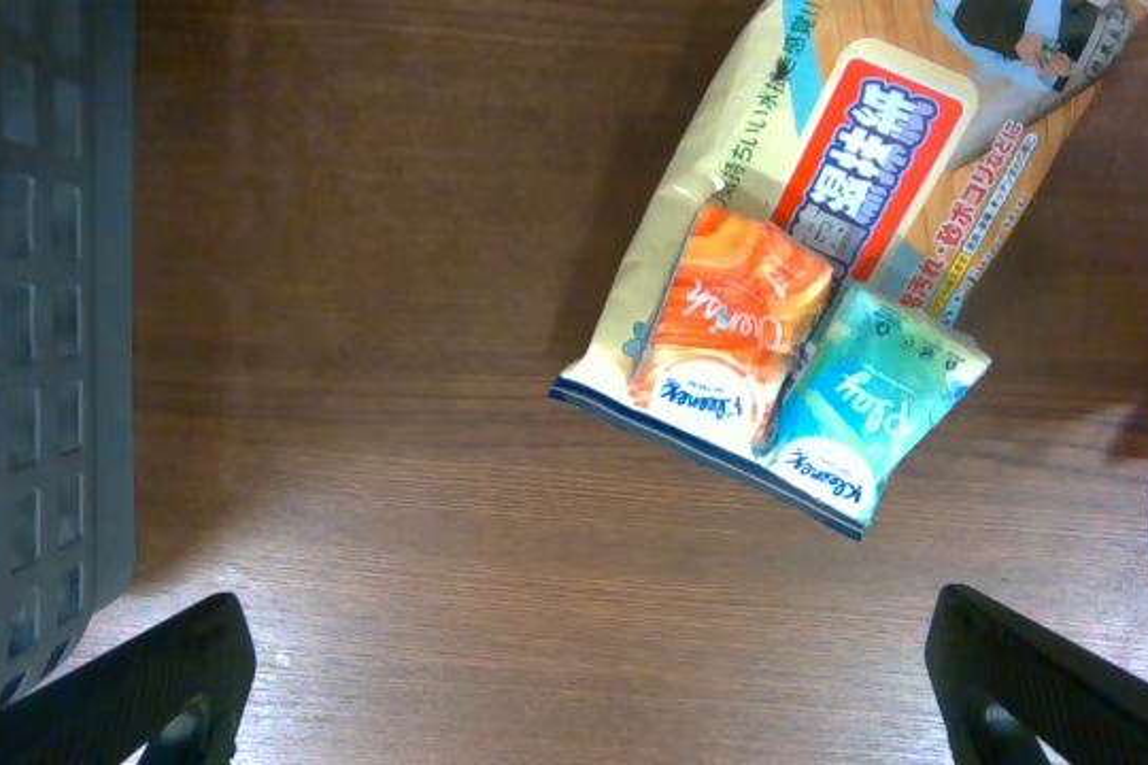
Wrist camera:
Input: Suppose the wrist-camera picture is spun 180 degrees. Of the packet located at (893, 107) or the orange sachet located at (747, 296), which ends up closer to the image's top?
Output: The orange sachet.
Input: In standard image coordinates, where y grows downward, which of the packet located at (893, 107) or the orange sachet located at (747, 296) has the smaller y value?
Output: The packet.
